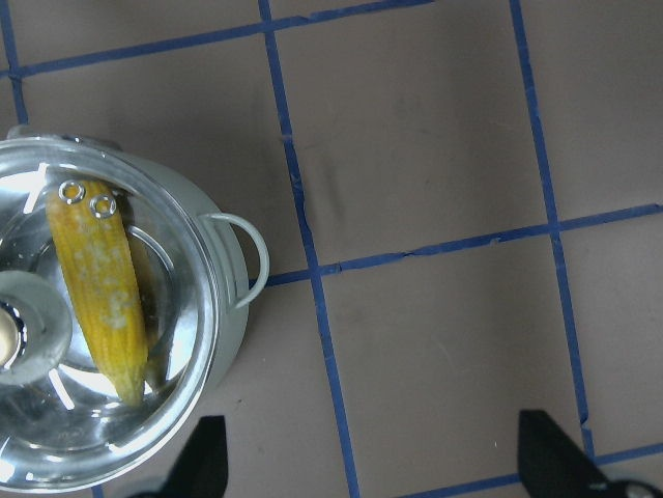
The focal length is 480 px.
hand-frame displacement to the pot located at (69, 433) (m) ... left 0.21, down 0.11, forward 0.20
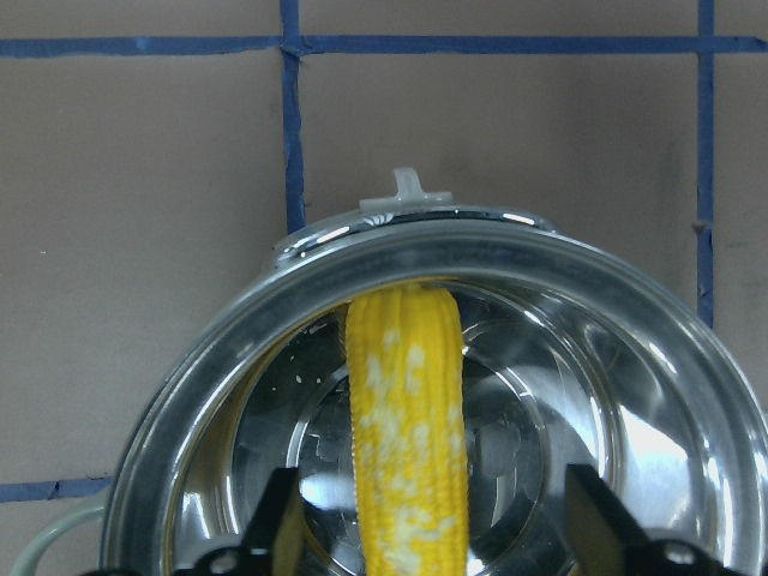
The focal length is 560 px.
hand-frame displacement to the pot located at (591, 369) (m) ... right 0.08, up 0.01, forward 0.10
